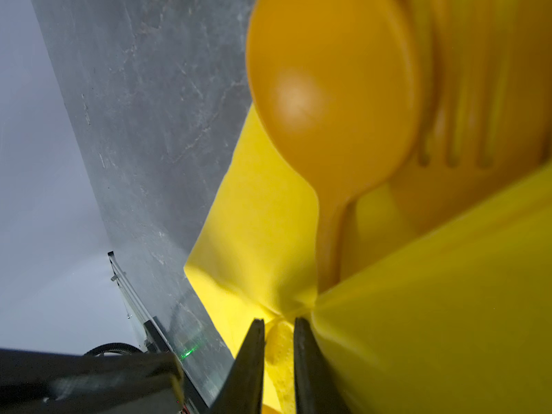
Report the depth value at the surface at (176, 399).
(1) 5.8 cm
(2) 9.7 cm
2
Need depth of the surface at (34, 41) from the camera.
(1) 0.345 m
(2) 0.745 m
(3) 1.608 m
1
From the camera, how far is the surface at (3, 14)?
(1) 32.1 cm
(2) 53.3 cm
1
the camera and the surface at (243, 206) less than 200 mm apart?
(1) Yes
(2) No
1
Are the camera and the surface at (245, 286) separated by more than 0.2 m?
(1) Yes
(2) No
2
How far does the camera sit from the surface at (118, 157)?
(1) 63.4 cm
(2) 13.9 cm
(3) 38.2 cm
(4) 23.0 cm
4
